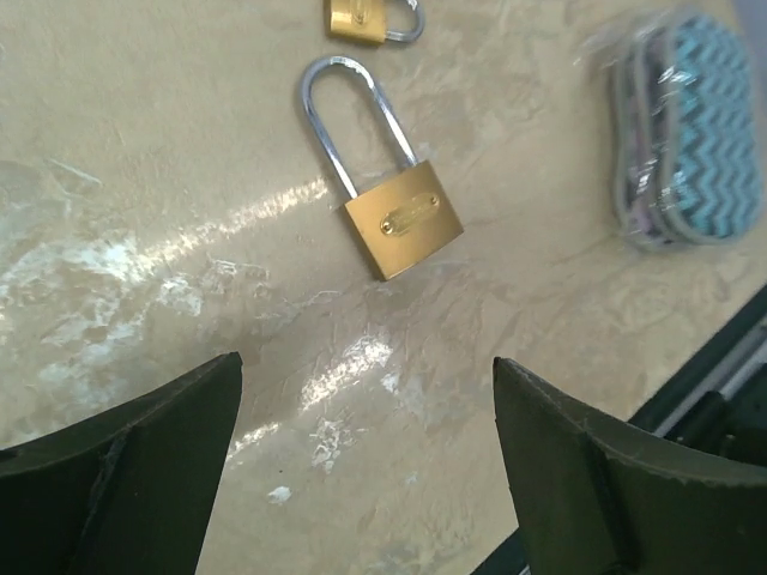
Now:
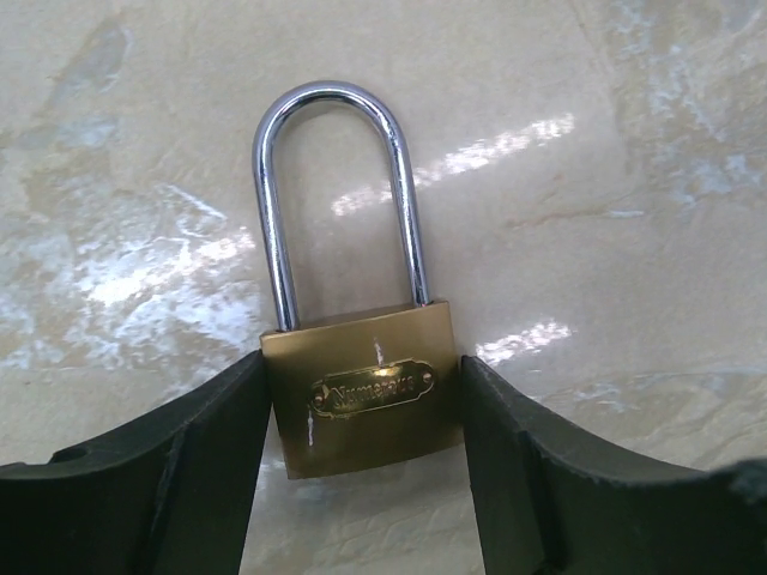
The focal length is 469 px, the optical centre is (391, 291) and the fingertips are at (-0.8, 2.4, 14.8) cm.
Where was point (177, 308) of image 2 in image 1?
[64, 252]
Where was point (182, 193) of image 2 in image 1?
[62, 164]
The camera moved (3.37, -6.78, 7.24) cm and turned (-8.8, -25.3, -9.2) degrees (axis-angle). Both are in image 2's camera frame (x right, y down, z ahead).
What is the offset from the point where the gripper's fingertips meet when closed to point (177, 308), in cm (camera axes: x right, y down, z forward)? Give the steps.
Same point in image 1: (64, 252)
Lens distortion: small
Corrected for the turn = (64, 252) rotated by (8.8, 25.3, 9.2) degrees = (320, 160)
Shift in y = 160 - 308 = -148 px
Pixels from centre = 160 - 291 = -131 px
Depth = (focal length · move down - pixels from centre · move ahead) / shift = (469 · (-6.78) - (-131) · 7.24) / (-148) = (-3179.82 - (-948.44)) / (-148) = -2231.38 / (-148) = 15.1 cm
Right of the camera = (x - centre x) · depth / focal length = (177 - 391) · 15.1 / 469 = -6.9 cm
Down from the camera = (y - centre y) · depth / focal length = (308 - 291) · 15.1 / 469 = 0.5 cm
Offset = (right, down, depth) - fingertips = (-6.9, 0.5, 15.1) - (-0.8, 2.4, 14.8) = (-6.1, -1.9, 0.3) cm
Would closing now pinch that exact spot? no
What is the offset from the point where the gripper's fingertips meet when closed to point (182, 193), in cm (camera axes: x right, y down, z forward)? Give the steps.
Same point in image 1: (62, 164)
Lens distortion: small
Corrected for the turn = (62, 164) rotated by (8.8, 25.3, 9.2) degrees = (326, 80)
Shift in x = 326 - 182 = 144 px
Pixels from centre = 326 - 391 = -65 px
Depth = (focal length · move right - pixels from centre · move ahead) / shift = (469 · 3.37 - (-65) · 7.24) / 144 = (1580.53 - (-470.6)) / 144 = 2051.13 / 144 = 14.2 cm
Right of the camera = (x - centre x) · depth / focal length = (182 - 391) · 14.2 / 469 = -6.3 cm
Down from the camera = (y - centre y) · depth / focal length = (193 - 291) · 14.2 / 469 = -3.0 cm
Offset = (right, down, depth) - fingertips = (-6.3, -3.0, 14.2) - (-0.8, 2.4, 14.8) = (-5.5, -5.4, -0.6) cm
Would closing now pinch that exact spot? no
